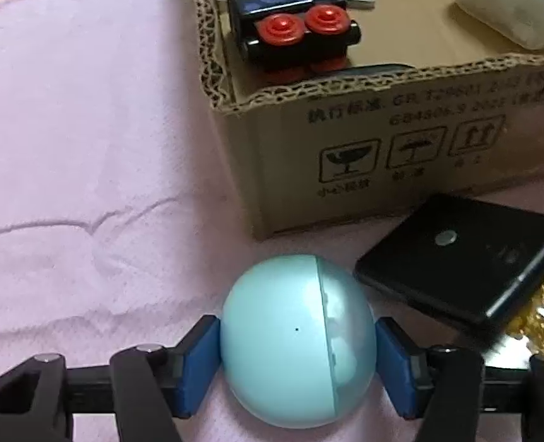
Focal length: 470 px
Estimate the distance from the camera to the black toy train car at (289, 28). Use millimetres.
Around 185 mm.
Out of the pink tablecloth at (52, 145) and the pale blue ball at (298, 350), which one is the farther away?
The pink tablecloth, I'd say.
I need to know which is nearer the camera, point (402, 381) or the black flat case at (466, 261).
Point (402, 381) is closer.
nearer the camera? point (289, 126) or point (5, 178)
Point (289, 126) is in front.
